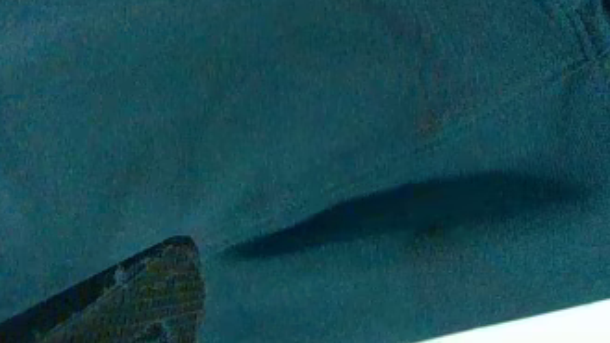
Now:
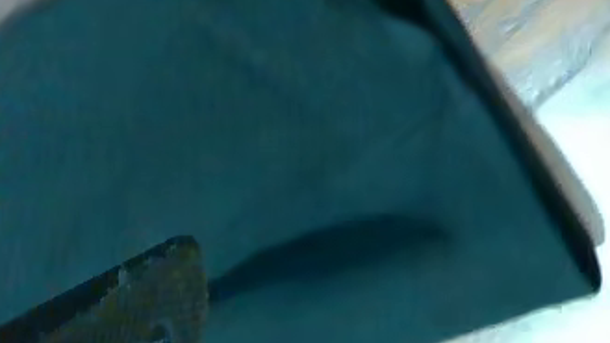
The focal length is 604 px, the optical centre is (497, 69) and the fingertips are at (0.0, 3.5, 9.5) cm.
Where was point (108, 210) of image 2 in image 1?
[179, 143]
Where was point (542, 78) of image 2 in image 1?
out of view
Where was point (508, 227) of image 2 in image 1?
out of view
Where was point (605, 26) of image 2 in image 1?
out of view
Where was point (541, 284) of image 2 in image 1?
out of view
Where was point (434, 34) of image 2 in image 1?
out of view
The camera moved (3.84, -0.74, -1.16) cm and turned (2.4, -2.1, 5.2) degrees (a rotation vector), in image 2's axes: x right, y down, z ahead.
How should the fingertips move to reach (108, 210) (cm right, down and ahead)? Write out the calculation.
Same point in image 1: (179, 143)
Lens distortion: small
Without the rotation = (179, 143) rotated by (-2.4, 2.1, -5.2) degrees = (214, 195)
Parallax in x = 214 - 108 = 106 px
Pixels from centre = 214 - 497 = -283 px
Depth = (focal length * move right - pixels from centre * move ahead) / parallax = (604 * 3.84 - (-283) * (-1.16)) / 106 = (2319.36 - 328.28) / 106 = 1991.08 / 106 = 18.8 cm
Right of the camera = (x - centre x) * depth / focal length = (108 - 497) * 18.8 / 604 = -12.1 cm
Down from the camera = (y - centre y) * depth / focal length = (210 - 69) * 18.8 / 604 = 4.4 cm
From the fingertips = (right, down, depth) - fingertips = (-12.1, 4.4, 18.8) - (0.0, 3.5, 9.5) = (-12.1, 0.9, 9.3) cm
Between the fingers? no
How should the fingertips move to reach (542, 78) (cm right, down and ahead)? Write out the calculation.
Same point in image 1: out of view, so can't triangulate
Depth by eye ~ 14.8 cm
Right of the camera = (x - centre x) * depth / focal length = (542 - 497) * 14.8 / 604 = 1.1 cm
Down from the camera = (y - centre y) * depth / focal length = (78 - 69) * 14.8 / 604 = 0.2 cm
From the fingertips = (right, down, depth) - fingertips = (1.1, 0.2, 14.8) - (0.0, 3.5, 9.5) = (1.1, -3.3, 5.3) cm
Between the fingers? no
